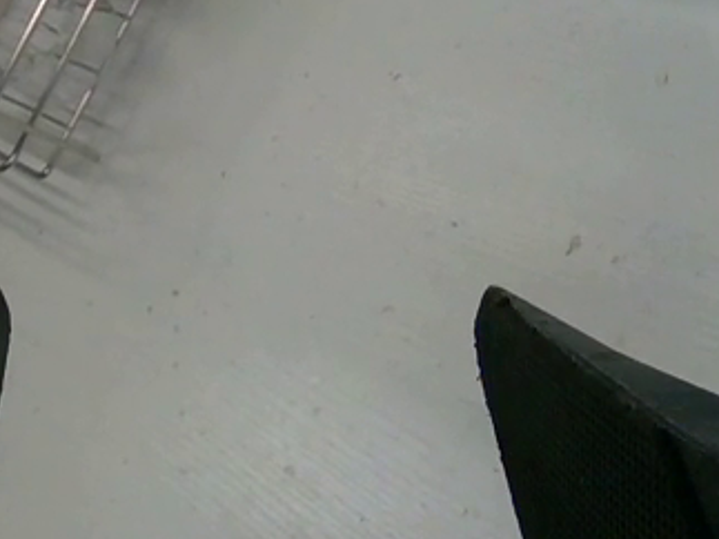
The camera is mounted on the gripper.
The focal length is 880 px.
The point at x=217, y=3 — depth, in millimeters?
411 mm
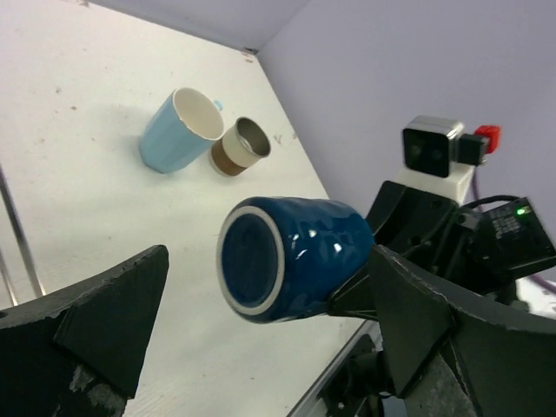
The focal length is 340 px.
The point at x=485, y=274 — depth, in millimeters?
257 mm
